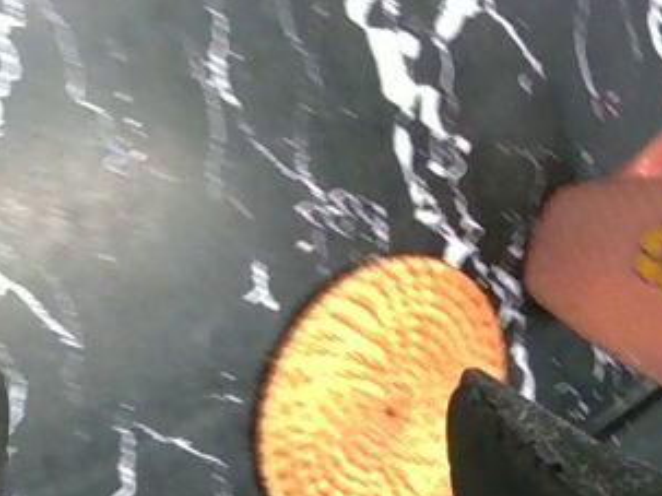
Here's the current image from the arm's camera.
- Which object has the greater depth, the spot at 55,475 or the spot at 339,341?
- the spot at 339,341
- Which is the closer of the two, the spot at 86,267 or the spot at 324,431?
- the spot at 86,267
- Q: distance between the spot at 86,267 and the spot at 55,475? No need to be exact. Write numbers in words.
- six centimetres
